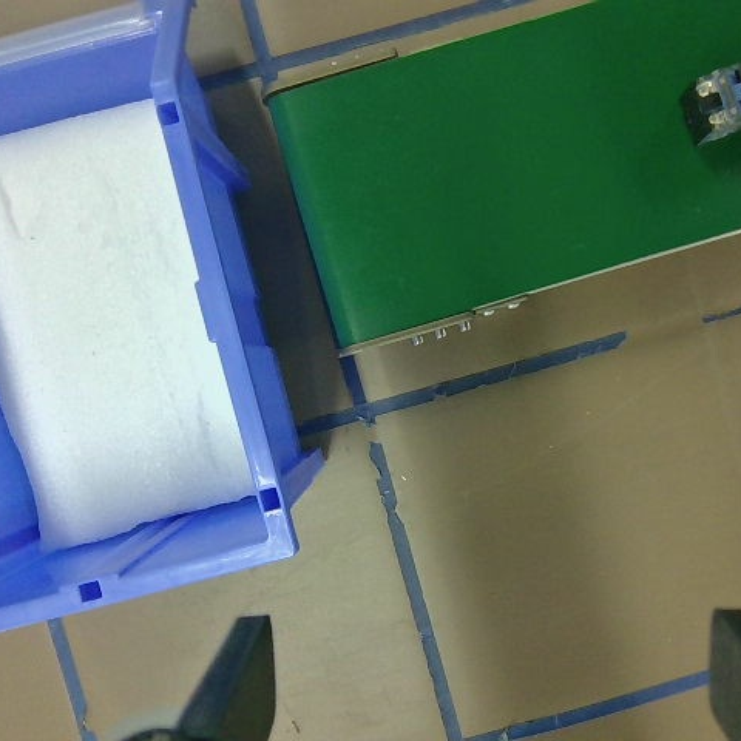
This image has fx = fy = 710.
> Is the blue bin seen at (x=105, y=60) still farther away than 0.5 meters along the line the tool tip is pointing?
no
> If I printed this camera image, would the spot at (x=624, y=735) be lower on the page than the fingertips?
yes
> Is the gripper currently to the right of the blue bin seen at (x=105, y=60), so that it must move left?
yes
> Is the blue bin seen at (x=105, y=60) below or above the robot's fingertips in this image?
above
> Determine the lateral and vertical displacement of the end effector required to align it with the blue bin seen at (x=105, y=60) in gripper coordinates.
left by 0.199 meters, up by 0.209 meters
